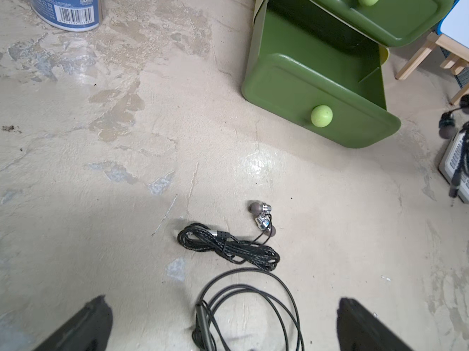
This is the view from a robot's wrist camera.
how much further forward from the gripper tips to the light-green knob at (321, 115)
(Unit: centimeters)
20.8 cm

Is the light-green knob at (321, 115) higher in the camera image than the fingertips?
Yes

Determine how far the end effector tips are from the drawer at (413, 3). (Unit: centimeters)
35.0 cm

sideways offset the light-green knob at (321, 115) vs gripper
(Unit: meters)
Right by 0.107 m

